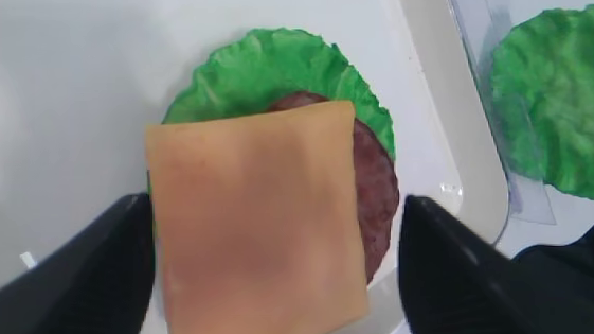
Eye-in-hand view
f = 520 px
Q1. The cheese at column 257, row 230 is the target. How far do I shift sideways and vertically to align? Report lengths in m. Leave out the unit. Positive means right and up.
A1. [-0.006, -0.029]

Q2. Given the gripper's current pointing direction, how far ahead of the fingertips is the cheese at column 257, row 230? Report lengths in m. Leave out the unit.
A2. 0.035

